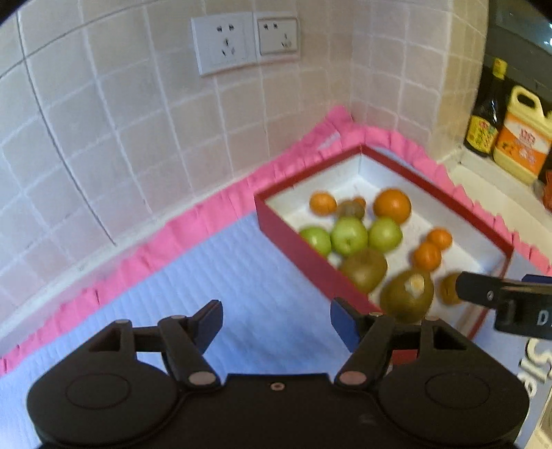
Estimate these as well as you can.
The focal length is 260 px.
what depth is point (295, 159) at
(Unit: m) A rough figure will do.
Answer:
roughly 0.44 metres
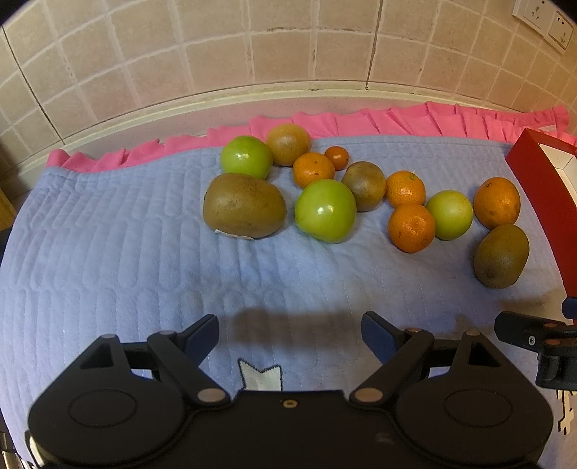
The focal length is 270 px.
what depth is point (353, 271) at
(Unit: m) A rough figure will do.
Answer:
roughly 0.21 metres
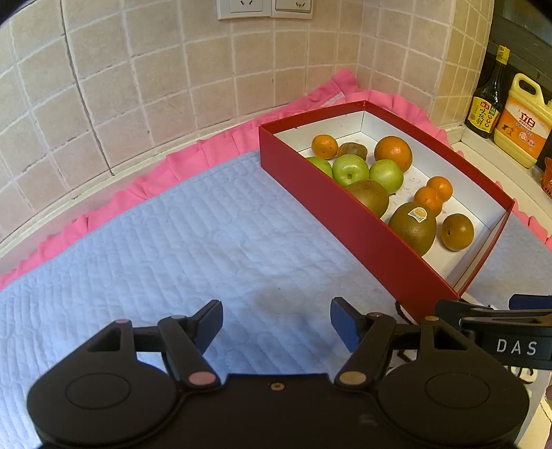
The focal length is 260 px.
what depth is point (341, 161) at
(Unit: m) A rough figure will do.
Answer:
roughly 0.30 metres
